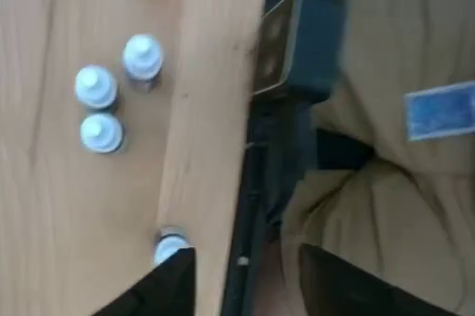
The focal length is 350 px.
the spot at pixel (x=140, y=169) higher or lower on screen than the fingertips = Higher.
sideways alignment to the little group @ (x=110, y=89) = 5.6 cm left.
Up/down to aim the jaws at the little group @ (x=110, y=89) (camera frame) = Up.
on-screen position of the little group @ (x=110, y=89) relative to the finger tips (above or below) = Above.
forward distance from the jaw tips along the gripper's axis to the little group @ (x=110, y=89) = 6.3 cm.
